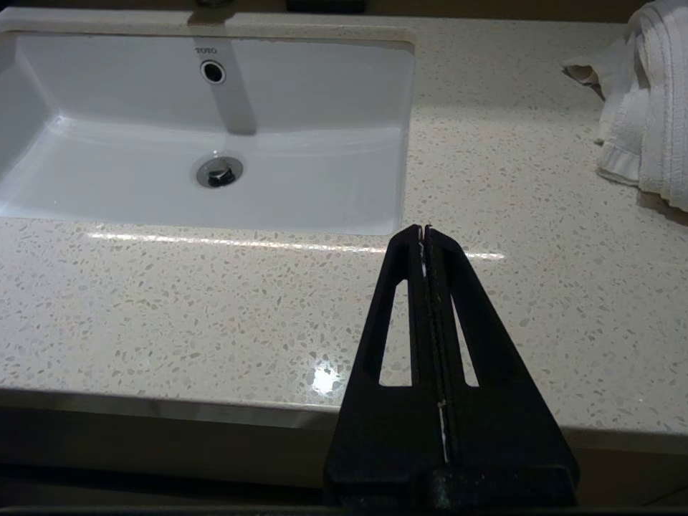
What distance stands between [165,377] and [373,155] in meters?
0.38

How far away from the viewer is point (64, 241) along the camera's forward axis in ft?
1.03

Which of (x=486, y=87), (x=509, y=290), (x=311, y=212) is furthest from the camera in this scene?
(x=311, y=212)

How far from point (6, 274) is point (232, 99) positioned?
350mm

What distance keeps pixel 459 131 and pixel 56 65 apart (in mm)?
508

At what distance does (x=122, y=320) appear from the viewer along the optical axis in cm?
25.8

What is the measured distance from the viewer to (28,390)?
0.24 meters

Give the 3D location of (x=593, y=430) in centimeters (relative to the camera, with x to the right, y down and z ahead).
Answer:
(11.1, 7.7, 19.4)

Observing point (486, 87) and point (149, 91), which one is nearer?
point (486, 87)

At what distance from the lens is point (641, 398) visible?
0.20 metres

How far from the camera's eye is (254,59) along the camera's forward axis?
535 millimetres

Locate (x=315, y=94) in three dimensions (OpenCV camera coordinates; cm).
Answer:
(-3.2, -19.3, 55.1)

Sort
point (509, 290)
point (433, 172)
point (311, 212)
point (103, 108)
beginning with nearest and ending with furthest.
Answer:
point (509, 290), point (433, 172), point (311, 212), point (103, 108)

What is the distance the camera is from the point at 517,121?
35.0 centimetres

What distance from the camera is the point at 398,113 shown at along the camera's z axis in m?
0.54

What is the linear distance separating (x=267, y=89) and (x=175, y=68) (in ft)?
0.36

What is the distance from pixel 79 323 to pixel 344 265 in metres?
0.14

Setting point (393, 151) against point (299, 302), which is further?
point (393, 151)

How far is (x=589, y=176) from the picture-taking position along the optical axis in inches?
11.75

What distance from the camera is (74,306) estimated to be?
0.883 feet

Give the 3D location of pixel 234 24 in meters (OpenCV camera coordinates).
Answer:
(-0.117, -0.255, 0.514)

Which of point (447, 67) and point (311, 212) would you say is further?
point (311, 212)

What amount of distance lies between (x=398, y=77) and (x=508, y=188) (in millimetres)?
267
